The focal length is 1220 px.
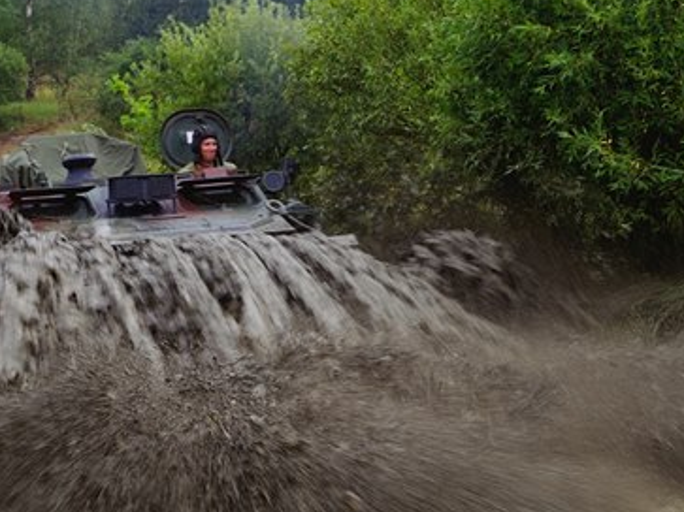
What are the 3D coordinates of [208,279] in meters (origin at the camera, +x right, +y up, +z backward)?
(-0.72, -0.13, -6.59)

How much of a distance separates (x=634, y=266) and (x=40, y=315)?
14.3ft

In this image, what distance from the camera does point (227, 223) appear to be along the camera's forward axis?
8787mm

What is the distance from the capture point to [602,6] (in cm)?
783

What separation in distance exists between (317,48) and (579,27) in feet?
29.0

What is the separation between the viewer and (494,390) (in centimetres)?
574

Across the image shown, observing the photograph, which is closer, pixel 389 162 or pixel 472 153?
pixel 472 153

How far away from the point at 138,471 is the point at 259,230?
13.1 ft

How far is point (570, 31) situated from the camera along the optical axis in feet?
26.5

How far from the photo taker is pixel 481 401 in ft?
18.3

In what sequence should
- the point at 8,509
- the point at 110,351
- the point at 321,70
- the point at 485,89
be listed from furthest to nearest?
the point at 321,70 > the point at 485,89 > the point at 110,351 > the point at 8,509

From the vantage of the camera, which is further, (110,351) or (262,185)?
(262,185)

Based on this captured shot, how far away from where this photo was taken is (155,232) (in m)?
8.30

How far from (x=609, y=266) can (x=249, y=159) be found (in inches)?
418

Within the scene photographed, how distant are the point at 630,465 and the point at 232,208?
178 inches

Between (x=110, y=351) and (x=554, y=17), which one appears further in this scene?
(x=554, y=17)

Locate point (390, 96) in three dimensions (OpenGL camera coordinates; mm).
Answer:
(551, 1791, -13813)

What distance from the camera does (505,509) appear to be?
445cm

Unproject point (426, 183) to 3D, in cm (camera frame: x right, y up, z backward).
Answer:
(66, 56, -954)

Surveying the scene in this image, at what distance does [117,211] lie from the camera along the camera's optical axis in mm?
8819

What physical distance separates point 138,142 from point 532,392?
17.5 metres

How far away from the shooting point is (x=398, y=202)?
1053 centimetres

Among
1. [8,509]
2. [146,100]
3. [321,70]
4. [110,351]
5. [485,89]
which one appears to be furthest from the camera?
[146,100]
